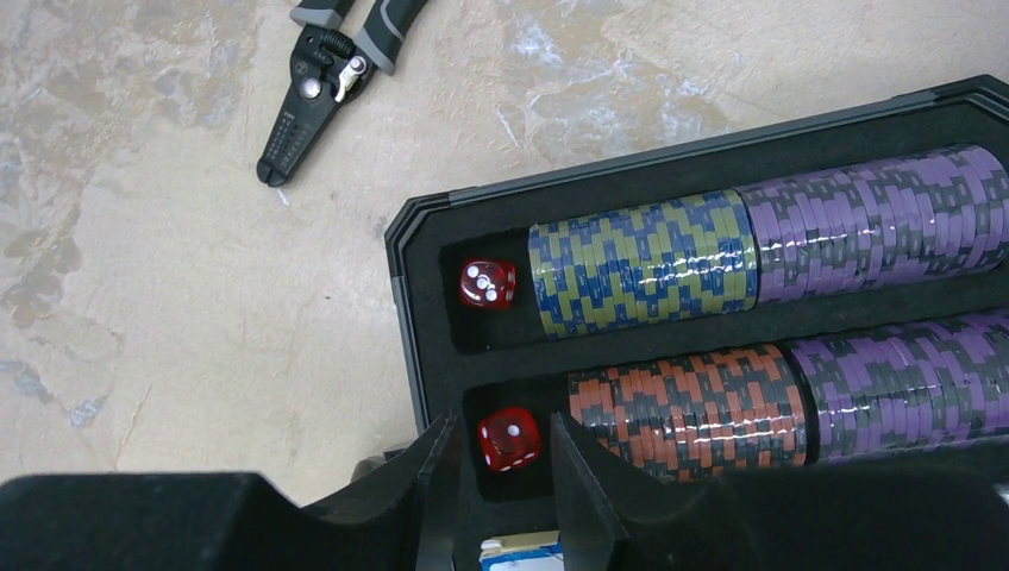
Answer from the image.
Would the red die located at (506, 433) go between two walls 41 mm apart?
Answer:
yes
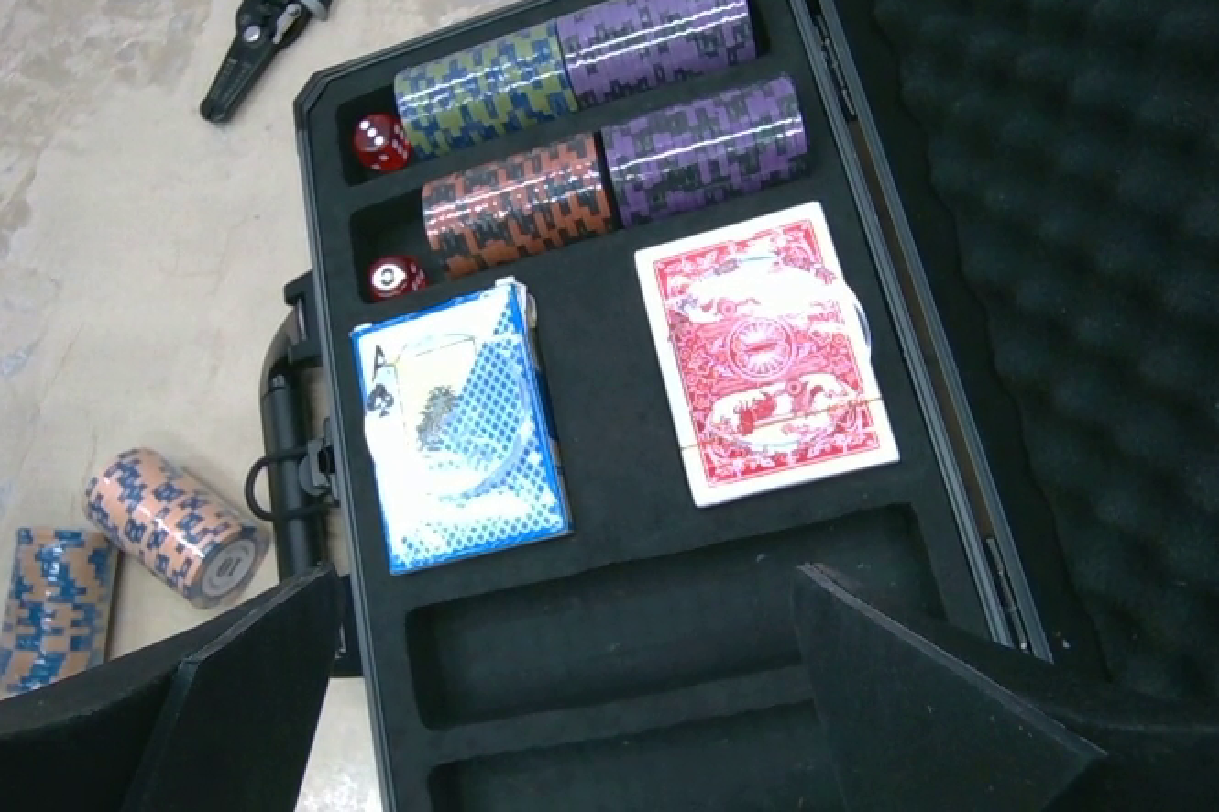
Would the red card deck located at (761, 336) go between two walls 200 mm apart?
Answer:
yes
